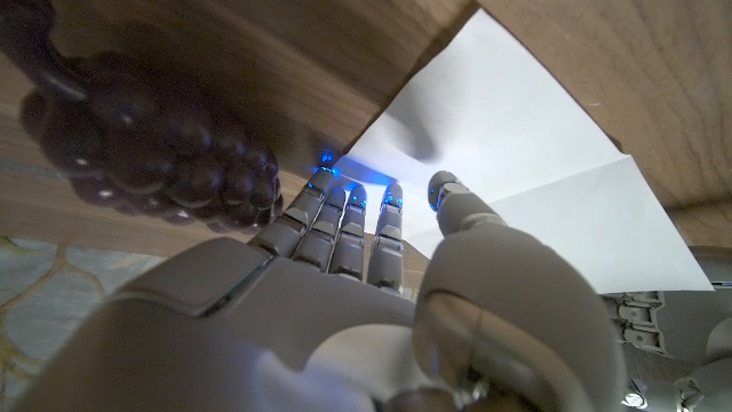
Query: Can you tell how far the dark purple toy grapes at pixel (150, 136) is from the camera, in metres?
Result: 0.086 m
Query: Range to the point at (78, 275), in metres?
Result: 0.353 m
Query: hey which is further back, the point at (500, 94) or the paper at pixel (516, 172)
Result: The paper at pixel (516, 172)
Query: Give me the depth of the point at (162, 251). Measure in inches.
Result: 14.8 in
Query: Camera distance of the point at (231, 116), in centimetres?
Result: 12.1 cm
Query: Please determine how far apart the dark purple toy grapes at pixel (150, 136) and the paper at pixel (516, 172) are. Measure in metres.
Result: 0.196 m
